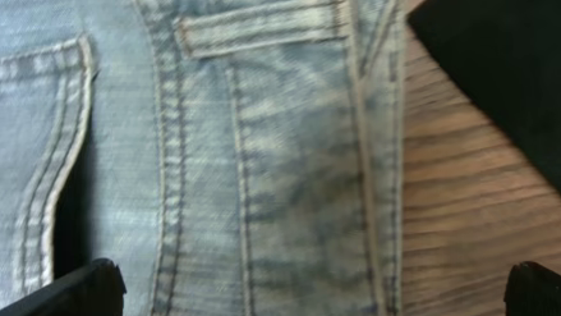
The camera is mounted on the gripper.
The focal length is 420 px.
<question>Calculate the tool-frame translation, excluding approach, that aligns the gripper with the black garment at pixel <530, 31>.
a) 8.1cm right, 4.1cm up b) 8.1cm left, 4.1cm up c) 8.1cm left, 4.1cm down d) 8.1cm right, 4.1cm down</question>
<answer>a</answer>
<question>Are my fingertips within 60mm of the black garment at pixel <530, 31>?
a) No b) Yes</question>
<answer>a</answer>
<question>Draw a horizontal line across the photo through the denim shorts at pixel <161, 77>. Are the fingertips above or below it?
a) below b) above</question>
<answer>a</answer>
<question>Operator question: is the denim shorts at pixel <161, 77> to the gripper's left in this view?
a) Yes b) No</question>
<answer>a</answer>
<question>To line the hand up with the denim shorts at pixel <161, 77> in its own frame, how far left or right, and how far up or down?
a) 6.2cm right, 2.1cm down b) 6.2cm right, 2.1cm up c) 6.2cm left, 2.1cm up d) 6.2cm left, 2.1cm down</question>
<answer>c</answer>
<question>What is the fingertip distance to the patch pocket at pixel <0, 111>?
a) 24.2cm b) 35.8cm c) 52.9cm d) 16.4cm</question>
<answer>d</answer>
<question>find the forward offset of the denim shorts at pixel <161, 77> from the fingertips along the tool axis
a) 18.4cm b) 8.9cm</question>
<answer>b</answer>
